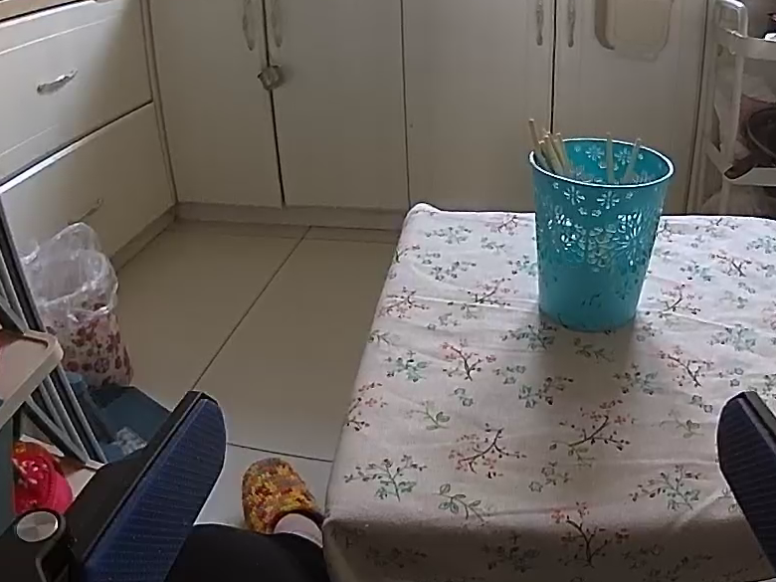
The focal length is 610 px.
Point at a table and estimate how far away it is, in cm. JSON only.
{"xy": [630, 426], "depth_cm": 46.4}
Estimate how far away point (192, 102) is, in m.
1.60
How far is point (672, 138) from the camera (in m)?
1.50
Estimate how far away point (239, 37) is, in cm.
150.7
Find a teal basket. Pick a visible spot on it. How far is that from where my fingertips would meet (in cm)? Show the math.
Where the fingertips would meet: pixel (466, 385), depth ≈ 13.1 cm
Teal basket: pixel (598, 235), depth ≈ 53.4 cm
Ahead = object depth − fingertip depth = 53.4 − 13.1 = 40.3 cm
Right of the fingertips ≈ 11.6 cm
Down from the fingertips ≈ -2.7 cm
Straight-line distance = √(ahead² + right² + down²) = √(40.3² + 11.6² + (-2.7)²) = 42.0 cm
